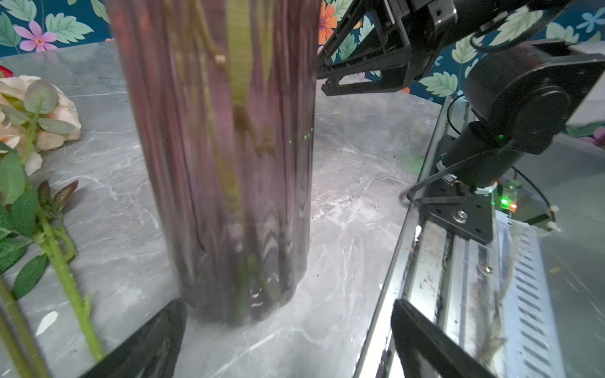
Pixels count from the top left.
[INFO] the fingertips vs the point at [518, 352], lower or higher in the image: Higher.
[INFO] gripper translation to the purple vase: 1 inch left, 4 inches up, 1 inch forward.
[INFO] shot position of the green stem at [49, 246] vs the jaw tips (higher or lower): Higher.
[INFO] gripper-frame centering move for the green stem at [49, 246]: Move 8 inches left and 1 inch down.
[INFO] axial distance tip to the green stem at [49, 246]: 3 inches.
